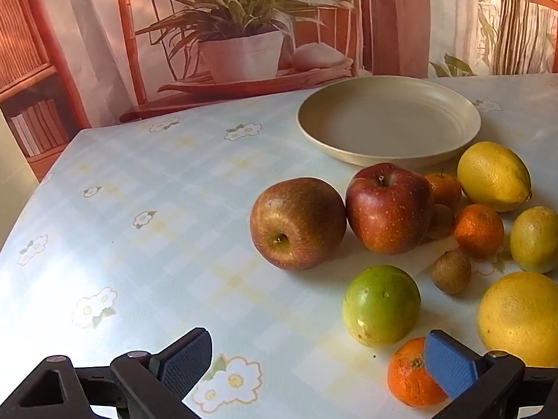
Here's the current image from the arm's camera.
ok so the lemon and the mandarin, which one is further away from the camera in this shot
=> Looks like the lemon.
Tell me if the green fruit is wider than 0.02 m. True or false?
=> True
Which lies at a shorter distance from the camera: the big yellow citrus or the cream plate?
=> The closer one is the big yellow citrus.
